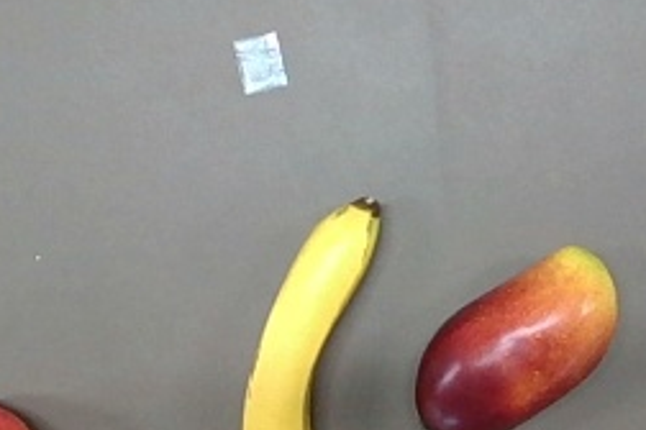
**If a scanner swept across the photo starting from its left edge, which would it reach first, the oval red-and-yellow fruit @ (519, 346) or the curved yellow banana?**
The curved yellow banana

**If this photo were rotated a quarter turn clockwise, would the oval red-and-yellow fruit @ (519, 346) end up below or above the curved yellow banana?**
Below

